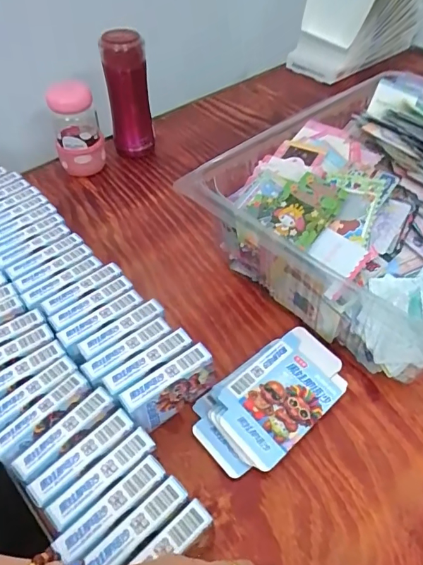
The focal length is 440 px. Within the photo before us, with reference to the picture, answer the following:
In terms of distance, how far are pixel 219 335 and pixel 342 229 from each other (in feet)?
0.60

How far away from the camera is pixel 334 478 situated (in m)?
0.40

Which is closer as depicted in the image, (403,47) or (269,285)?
(269,285)

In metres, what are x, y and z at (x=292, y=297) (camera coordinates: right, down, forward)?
(0.093, 0.017, 0.505)

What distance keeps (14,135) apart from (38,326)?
49.1 centimetres

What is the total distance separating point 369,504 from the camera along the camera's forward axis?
15.25 inches

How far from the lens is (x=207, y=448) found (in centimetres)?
41.8

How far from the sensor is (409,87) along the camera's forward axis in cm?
69.9

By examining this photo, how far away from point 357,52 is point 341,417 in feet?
2.81

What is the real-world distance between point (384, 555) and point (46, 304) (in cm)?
38.8

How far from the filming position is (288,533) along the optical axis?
0.37 m

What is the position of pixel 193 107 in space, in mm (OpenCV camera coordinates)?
(-35, -344, 867)

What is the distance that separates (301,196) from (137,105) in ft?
1.33

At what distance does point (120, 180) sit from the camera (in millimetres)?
740

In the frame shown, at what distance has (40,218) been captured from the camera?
554mm

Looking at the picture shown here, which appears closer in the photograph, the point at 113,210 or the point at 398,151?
the point at 398,151

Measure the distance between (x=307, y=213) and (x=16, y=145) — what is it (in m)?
0.60

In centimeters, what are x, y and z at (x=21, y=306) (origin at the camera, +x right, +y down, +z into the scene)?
(-20.0, 2.5, 46.2)

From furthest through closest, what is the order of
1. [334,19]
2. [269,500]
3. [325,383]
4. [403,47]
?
1. [403,47]
2. [334,19]
3. [325,383]
4. [269,500]

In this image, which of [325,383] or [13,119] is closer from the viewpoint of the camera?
[325,383]

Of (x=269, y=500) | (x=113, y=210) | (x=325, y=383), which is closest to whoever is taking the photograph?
(x=269, y=500)

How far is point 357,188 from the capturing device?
482mm

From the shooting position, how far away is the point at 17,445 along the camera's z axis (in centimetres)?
36.6
